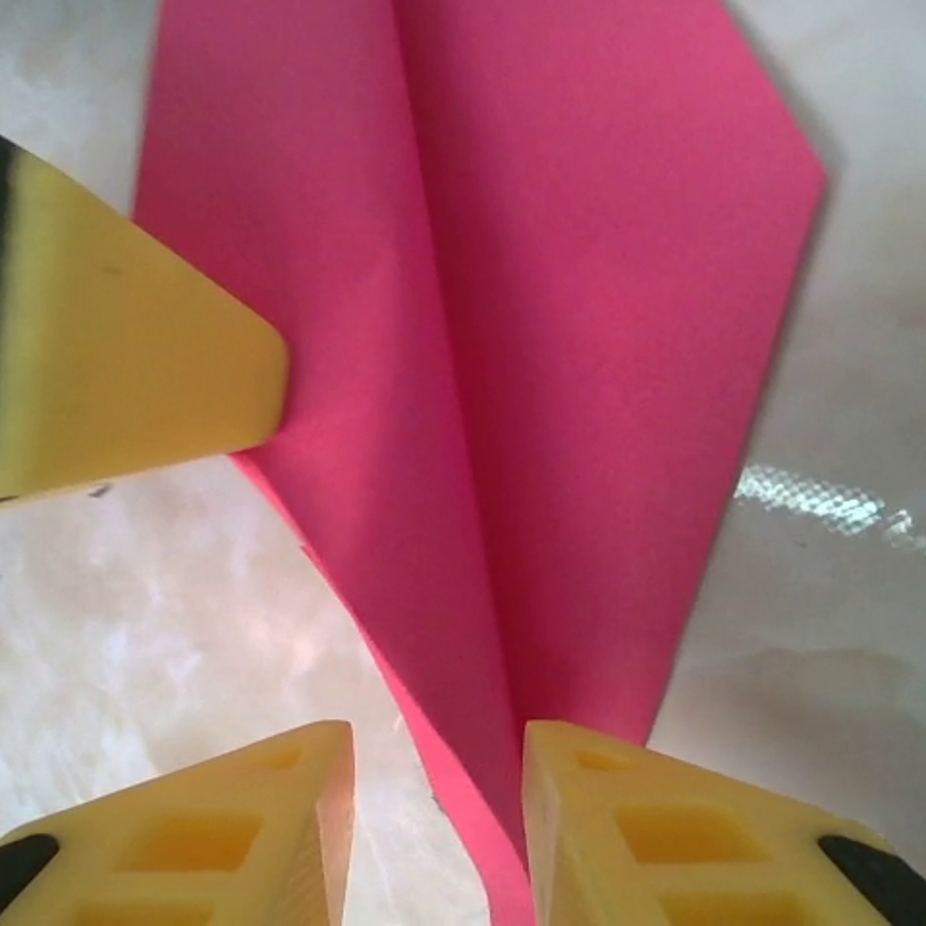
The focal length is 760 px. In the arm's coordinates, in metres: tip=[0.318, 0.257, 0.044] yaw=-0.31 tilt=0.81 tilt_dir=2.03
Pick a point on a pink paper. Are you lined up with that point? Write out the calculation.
Pink paper: at (516, 222)
Spot straight below the gripper: (539, 719)
Gap right in the image ≈ 0.000 m
Gap up in the image ≈ 0.077 m
Image right, in the arm's axes = (cos(yaw), sin(yaw)) = (cos(-0.31), sin(-0.31)) = (0.952, -0.305)
Image up, in the arm's axes = (-sin(yaw), cos(yaw)) = (0.305, 0.952)
Move = gap right × image right + gap up × image up = 0.000 × (0.952, -0.305) + 0.077 × (0.305, 0.952) = (0.023, 0.073) m
Target = tip + move = (0.318, 0.257) + (0.023, 0.073) = (0.341, 0.330) m
Distance to move = √(0.023² + 0.073²) = 0.077 m
Lined up (within 0.02 m)? 0.077 ≥ 0.02, so no
